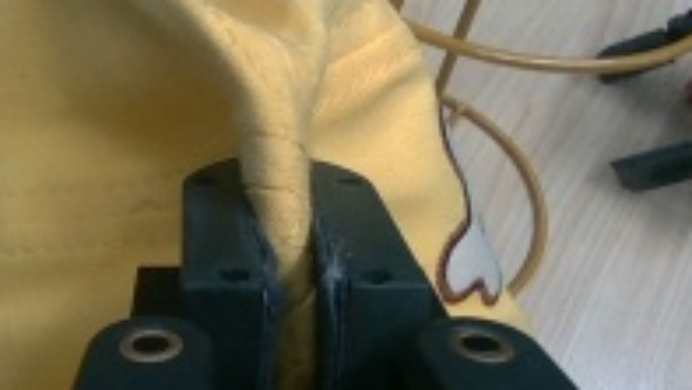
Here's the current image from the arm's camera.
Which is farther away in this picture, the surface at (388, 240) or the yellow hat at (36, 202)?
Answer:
The yellow hat at (36, 202).
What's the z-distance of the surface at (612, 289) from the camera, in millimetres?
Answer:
Around 423 millimetres.
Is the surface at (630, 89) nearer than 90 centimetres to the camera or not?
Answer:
Yes.
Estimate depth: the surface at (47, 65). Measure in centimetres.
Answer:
Around 12.9 centimetres.
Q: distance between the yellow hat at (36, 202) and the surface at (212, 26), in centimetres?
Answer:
Around 5.4 centimetres.
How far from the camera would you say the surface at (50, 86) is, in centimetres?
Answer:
Around 13.0 centimetres.
